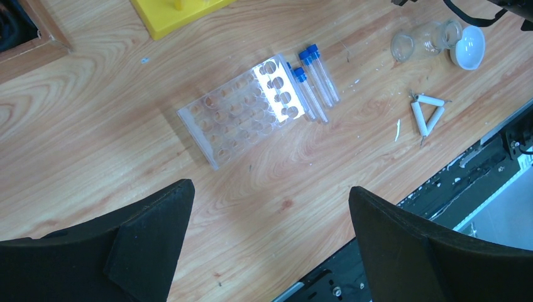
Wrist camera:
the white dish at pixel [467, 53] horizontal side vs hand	Right.
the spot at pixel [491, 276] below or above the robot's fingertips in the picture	Below.
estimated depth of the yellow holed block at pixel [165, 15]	27.8 cm.
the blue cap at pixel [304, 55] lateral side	Right.
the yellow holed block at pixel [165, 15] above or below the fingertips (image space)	Above.
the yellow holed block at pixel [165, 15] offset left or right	11.3 cm to the left.
